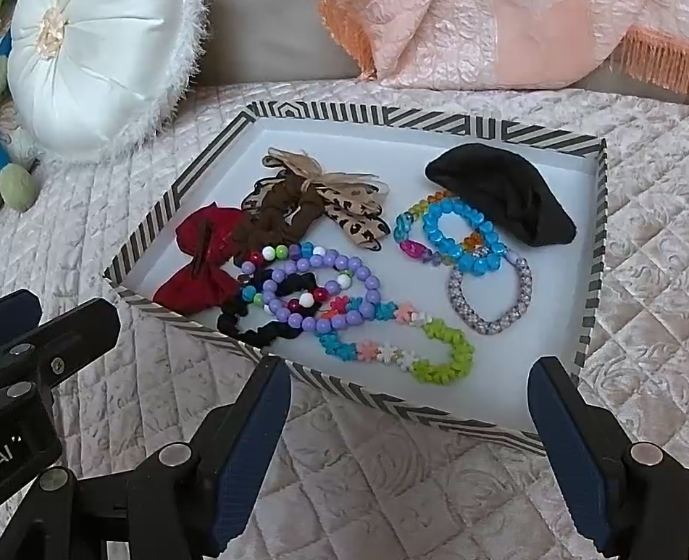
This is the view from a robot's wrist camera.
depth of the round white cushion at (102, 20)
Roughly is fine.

40 cm

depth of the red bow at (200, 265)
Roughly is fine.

32 cm

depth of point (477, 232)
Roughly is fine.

29 cm

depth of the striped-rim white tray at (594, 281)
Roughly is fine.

22 cm

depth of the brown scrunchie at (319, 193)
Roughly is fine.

32 cm

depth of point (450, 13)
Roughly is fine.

38 cm

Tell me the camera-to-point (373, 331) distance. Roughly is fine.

27 cm

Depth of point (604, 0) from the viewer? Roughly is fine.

28 cm

